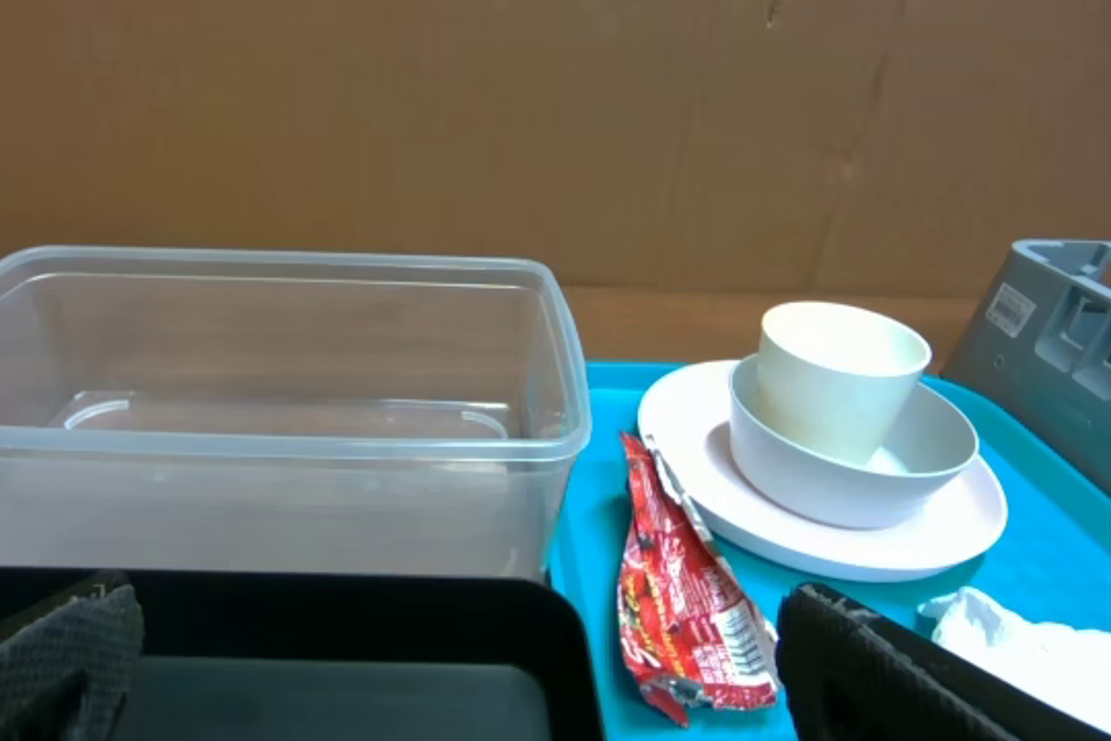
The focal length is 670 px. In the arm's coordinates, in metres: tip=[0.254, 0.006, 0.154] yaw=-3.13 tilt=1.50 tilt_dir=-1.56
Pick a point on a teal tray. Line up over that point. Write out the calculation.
Teal tray: at (1048, 573)
Spot straight below the gripper: below the picture
Gap right in the picture ≈ 0.294 m
Gap up in the picture ≈ 0.167 m
Picture right, in the arm's axes = (cos(yaw), sin(yaw)) = (cos(-3.13), sin(-3.13)) = (-1.000, -0.012)
Picture up, in the arm's axes = (-sin(yaw), cos(yaw)) = (0.012, -1.000)
Move = gap right × picture right + gap up × picture up = 0.294 × (-1.000, -0.012) + 0.167 × (0.012, -1.000) = (-0.292, -0.171) m
Target = tip + move = (0.254, 0.006) + (-0.292, -0.171) = (-0.038, -0.165) m
Distance to move = √((-0.292)² + (-0.171)²) = 0.338 m
Lined up before the move (within 0.02 m)? 0.338 ≥ 0.02, so no
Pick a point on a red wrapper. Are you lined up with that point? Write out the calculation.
Red wrapper: at (696, 630)
Spot straight below the gripper: below the picture
Gap right in the picture ≈ 0.104 m
Gap up in the picture ≈ 0.122 m
Picture right, in the arm's axes = (cos(yaw), sin(yaw)) = (cos(-3.13), sin(-3.13)) = (-1.000, -0.012)
Picture up, in the arm's axes = (-sin(yaw), cos(yaw)) = (0.012, -1.000)
Move = gap right × picture right + gap up × picture up = 0.104 × (-1.000, -0.012) + 0.122 × (0.012, -1.000) = (-0.103, -0.123) m
Target = tip + move = (0.254, 0.006) + (-0.103, -0.123) = (0.151, -0.117) m
Distance to move = √((-0.103)² + (-0.123)²) = 0.160 m
Lined up (within 0.02 m)? 0.160 ≥ 0.02, so no
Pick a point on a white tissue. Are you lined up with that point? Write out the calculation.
White tissue: at (1052, 659)
Spot straight below the gripper: below the picture
Gap right in the picture ≈ 0.221 m
Gap up in the picture ≈ 0.092 m
Picture right, in the arm's axes = (cos(yaw), sin(yaw)) = (cos(-3.13), sin(-3.13)) = (-1.000, -0.012)
Picture up, in the arm's axes = (-sin(yaw), cos(yaw)) = (0.012, -1.000)
Move = gap right × picture right + gap up × picture up = 0.221 × (-1.000, -0.012) + 0.092 × (0.012, -1.000) = (-0.220, -0.095) m
Target = tip + move = (0.254, 0.006) + (-0.220, -0.095) = (0.034, -0.089) m
Distance to move = √((-0.220)² + (-0.095)²) = 0.240 m
Lined up (within 0.02 m)? 0.240 ≥ 0.02, so no
